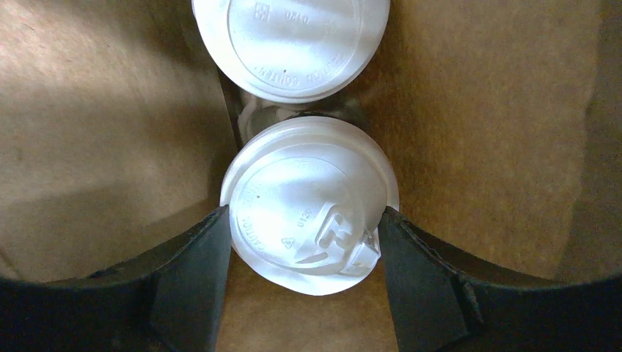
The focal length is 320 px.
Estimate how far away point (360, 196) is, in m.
0.137
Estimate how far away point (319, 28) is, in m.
0.127
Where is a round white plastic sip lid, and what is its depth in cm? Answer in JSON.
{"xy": [309, 183], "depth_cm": 13.7}
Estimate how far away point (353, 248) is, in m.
0.148
